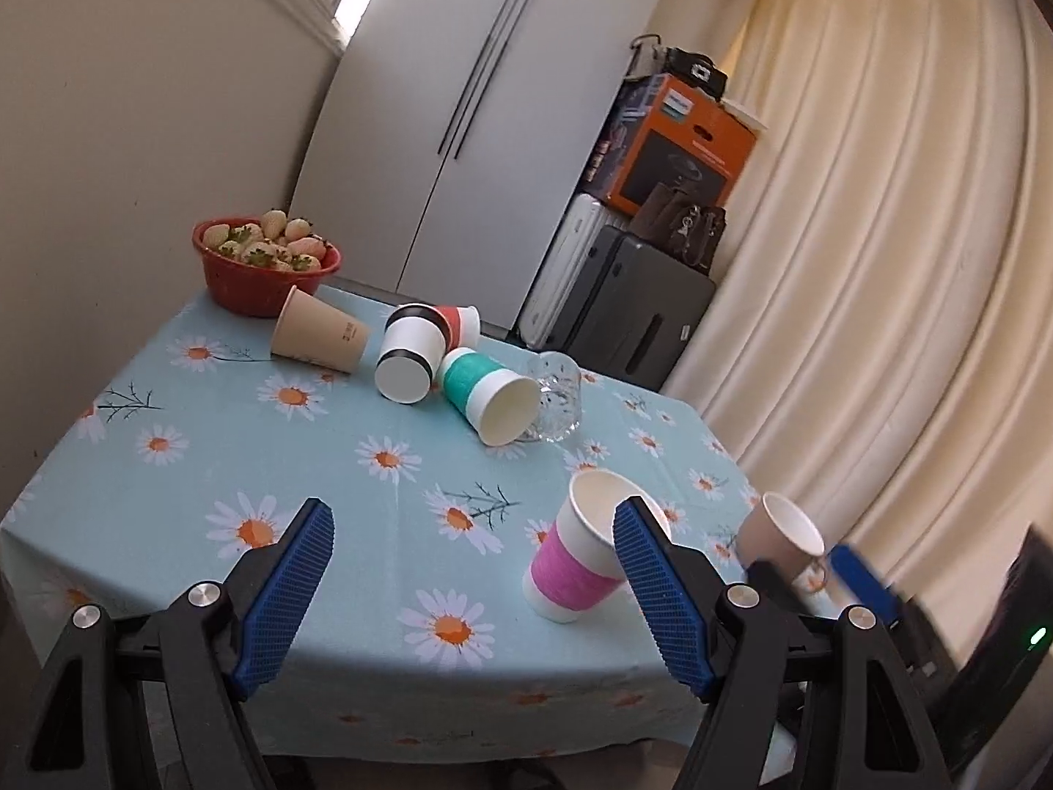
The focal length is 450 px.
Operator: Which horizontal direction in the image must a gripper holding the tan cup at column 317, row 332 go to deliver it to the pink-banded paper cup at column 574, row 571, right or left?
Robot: right
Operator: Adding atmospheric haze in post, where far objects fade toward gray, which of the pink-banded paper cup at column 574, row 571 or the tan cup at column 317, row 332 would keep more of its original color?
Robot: the pink-banded paper cup
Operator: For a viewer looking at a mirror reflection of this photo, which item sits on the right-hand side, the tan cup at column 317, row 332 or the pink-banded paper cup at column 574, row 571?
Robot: the tan cup
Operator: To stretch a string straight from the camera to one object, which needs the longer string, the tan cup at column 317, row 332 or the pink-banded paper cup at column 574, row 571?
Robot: the tan cup
